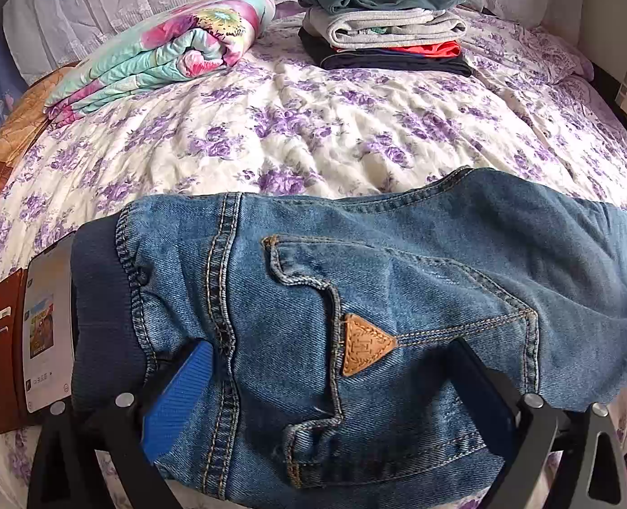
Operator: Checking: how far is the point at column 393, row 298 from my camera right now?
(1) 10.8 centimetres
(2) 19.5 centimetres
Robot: 1
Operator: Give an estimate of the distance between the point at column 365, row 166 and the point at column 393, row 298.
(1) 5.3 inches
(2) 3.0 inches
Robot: 1
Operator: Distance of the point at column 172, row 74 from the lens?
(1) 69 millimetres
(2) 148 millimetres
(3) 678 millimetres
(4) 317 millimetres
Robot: 4
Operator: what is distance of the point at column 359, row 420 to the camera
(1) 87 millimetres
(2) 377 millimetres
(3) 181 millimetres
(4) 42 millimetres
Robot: 1
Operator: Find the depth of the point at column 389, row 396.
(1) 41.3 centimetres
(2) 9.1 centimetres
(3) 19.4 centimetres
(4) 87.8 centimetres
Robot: 2
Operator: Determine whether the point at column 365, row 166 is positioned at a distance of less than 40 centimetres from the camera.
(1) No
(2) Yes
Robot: 2
